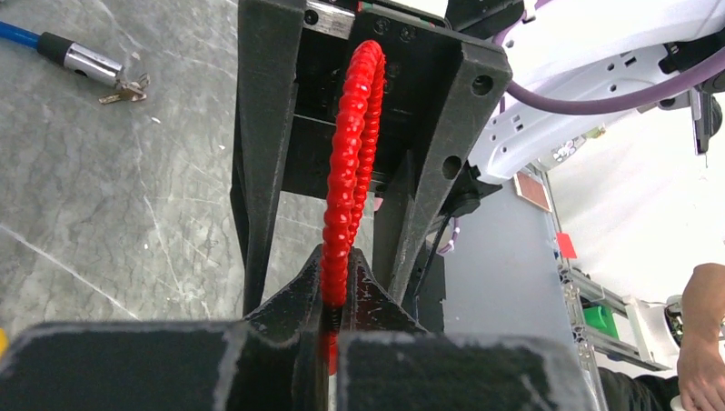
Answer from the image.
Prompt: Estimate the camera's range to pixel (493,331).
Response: 59.7 centimeters.

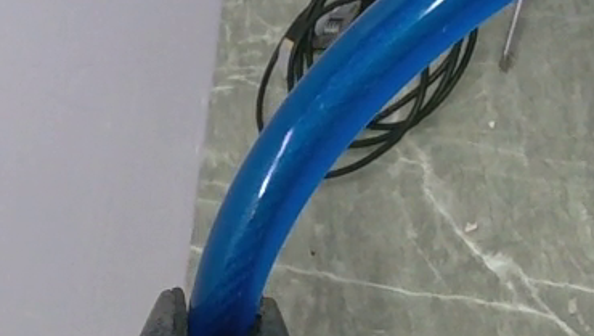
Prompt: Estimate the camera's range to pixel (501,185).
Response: 48.1 centimeters.

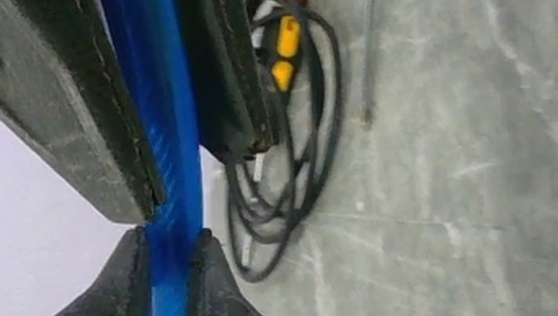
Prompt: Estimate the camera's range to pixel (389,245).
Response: 34.9 centimeters.

